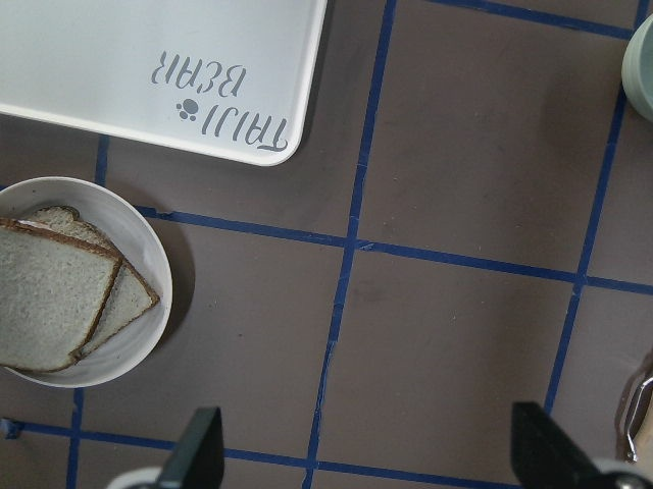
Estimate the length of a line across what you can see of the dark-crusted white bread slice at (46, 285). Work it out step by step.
Physical size ≈ 13.6 cm
Edge pixels: (22, 369), (62, 236)
Apparent size = √((62 − 22)² + (369 − 236)²) = 139 px
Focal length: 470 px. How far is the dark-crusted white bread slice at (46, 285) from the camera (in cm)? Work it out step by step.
Depth = focal length × physical size ÷ apparent size = 470 × 13.6 ÷ 139 = 46.0 cm
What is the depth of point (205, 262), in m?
0.46
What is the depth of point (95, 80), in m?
0.43
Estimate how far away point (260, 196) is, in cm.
45.6
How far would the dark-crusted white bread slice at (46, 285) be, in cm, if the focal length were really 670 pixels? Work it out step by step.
Depth = focal length × physical size ÷ apparent size = 670 × 13.6 ÷ 139 = 65.6 cm
